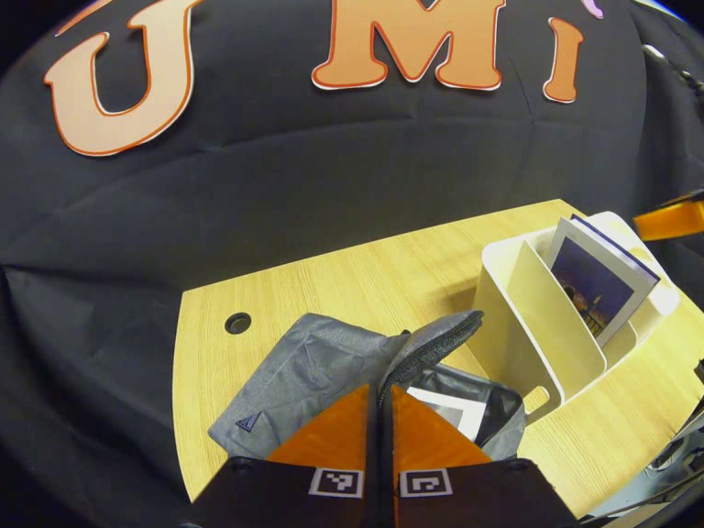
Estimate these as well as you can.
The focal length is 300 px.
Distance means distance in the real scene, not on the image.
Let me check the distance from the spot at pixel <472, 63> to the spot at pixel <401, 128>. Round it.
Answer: 21 cm
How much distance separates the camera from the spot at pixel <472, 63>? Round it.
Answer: 39 cm
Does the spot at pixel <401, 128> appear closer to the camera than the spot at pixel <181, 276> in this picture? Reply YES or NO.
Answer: YES
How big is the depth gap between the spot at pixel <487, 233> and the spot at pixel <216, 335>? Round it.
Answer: 15 cm
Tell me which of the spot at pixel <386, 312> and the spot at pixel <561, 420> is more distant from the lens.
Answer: The spot at pixel <386, 312>
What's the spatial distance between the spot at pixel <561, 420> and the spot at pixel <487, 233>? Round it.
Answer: 53 cm
